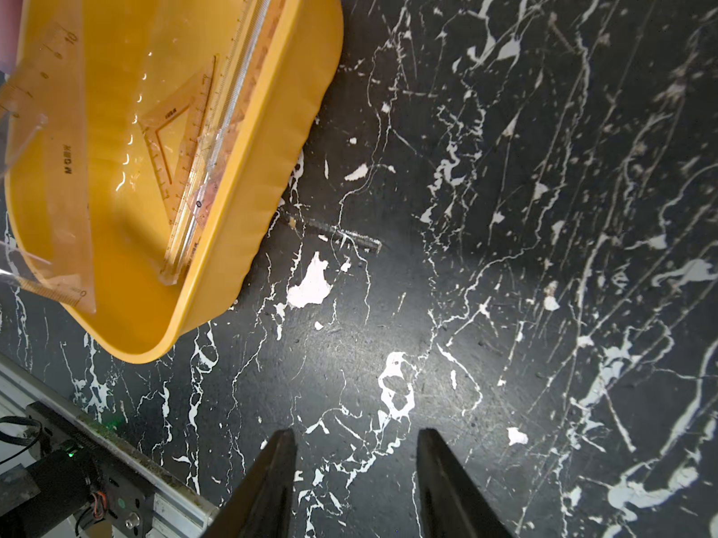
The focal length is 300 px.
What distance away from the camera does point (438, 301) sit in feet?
0.594

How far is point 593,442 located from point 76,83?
1.219ft

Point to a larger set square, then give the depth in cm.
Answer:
(65, 163), 20.6 cm

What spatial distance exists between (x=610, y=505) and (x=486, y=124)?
0.203 meters

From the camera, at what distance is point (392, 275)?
0.619 ft

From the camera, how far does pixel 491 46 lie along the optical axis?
154mm

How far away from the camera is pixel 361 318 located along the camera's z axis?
0.199 meters

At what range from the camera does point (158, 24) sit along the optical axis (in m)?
0.215

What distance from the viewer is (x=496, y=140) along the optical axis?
0.160m

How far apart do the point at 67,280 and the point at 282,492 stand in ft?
0.670

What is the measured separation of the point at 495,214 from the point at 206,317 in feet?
0.581

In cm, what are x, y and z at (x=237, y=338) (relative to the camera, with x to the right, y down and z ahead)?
(-9.6, 5.1, 23.7)

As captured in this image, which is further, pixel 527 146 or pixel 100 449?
pixel 100 449

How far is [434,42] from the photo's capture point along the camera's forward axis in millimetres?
164

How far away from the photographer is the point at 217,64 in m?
0.204

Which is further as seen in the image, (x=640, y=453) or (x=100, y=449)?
(x=100, y=449)

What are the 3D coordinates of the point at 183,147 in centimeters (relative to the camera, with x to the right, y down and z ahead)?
(-13.0, -8.4, 22.3)

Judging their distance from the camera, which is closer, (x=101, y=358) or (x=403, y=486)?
(x=403, y=486)
